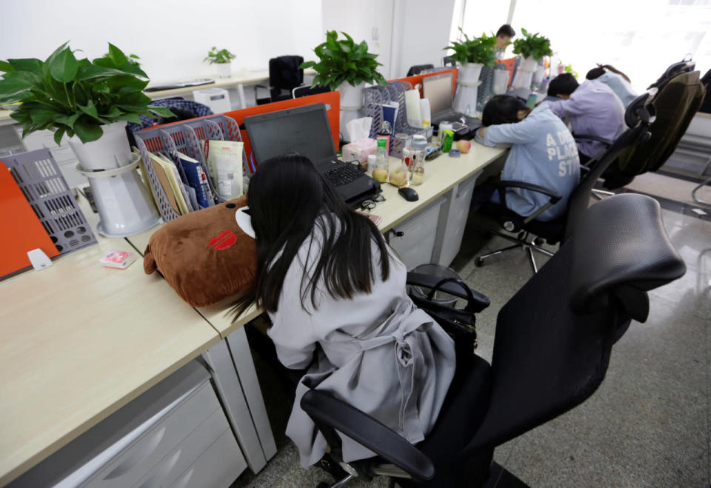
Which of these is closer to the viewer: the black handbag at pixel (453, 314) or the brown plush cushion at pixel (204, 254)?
brown plush cushion
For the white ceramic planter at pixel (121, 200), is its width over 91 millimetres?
Yes.
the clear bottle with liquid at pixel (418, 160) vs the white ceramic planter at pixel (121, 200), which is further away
clear bottle with liquid
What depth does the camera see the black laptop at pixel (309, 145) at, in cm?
129.4
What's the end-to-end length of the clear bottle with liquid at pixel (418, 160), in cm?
18.3
